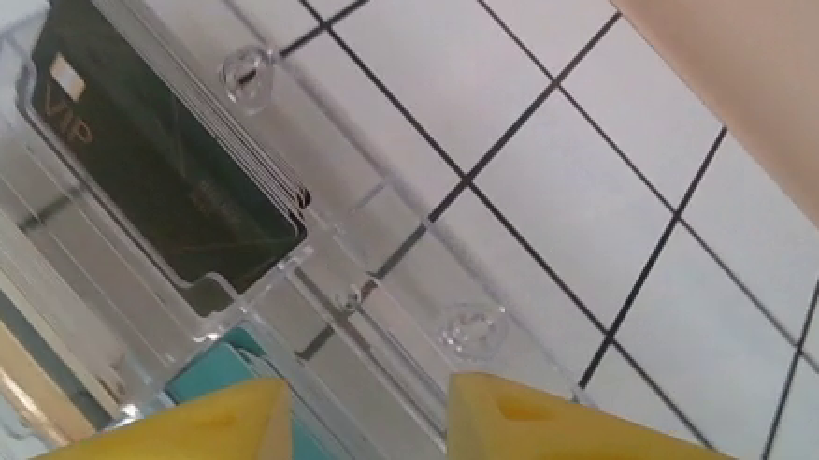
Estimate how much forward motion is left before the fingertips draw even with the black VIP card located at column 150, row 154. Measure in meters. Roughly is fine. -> About 0.11 m.
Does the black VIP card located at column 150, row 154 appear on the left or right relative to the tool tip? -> Left, as far as I can tell.
